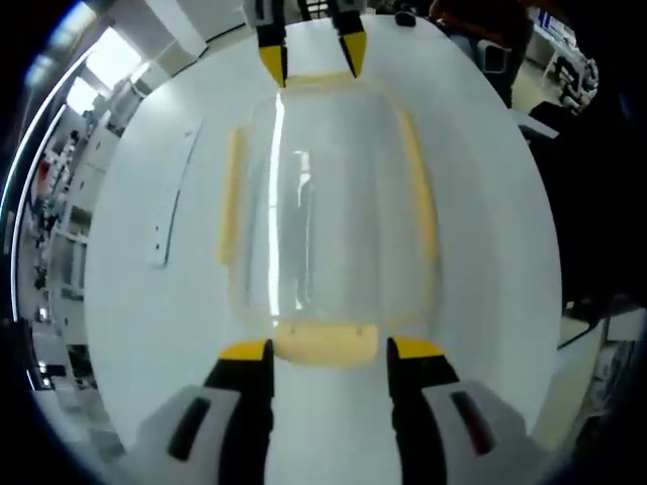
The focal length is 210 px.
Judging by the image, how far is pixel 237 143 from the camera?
28.0 centimetres

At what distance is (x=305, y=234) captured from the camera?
0.741 feet

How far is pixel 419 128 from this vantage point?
232mm

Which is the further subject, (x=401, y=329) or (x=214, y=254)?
(x=214, y=254)

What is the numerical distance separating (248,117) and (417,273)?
1.103 feet

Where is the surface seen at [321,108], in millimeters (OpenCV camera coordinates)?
(-8, -193, 266)

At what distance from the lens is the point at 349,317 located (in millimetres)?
198

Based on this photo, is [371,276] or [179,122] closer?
[371,276]

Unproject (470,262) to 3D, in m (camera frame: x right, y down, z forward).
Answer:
(0.149, 0.022, 0.186)

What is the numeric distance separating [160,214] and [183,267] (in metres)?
0.125

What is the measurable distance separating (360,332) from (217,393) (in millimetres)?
81

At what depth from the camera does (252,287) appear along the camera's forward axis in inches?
8.80

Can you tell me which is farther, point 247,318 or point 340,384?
point 247,318

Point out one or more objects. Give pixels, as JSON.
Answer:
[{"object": "round white table", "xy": [122, 332]}, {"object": "clear storage box", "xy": [334, 202]}]

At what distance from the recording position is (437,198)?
208 mm

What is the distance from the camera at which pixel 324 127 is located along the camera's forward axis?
0.841 ft

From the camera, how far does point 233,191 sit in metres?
0.259

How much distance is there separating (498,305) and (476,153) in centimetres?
18.9
